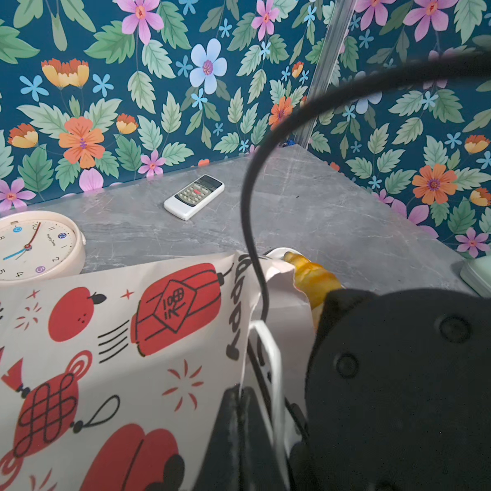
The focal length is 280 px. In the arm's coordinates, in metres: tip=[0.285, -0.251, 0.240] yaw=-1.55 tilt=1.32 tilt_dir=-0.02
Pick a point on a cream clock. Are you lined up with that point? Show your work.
Cream clock: pixel (28, 248)
Where the gripper would land if it went straight down: below the image
Error right in the image ≈ -0.244 m
Error up in the image ≈ 0.234 m
Image right, in the arm's axes = (cos(yaw), sin(yaw)) = (cos(-1.55), sin(-1.55)) = (0.021, -1.000)
Image up, in the arm's axes = (-sin(yaw), cos(yaw)) = (1.000, 0.021)
Move = error right × image right + error up × image up = -0.244 × (0.021, -1.000) + 0.234 × (1.000, 0.021) = (0.229, 0.249) m
New position = tip + move = (0.285, -0.251) + (0.229, 0.249) = (0.514, -0.002) m
Distance to move = √(0.229² + 0.249²) = 0.338 m
Lined up (within 0.02 m)? 0.338 ≥ 0.02, so no
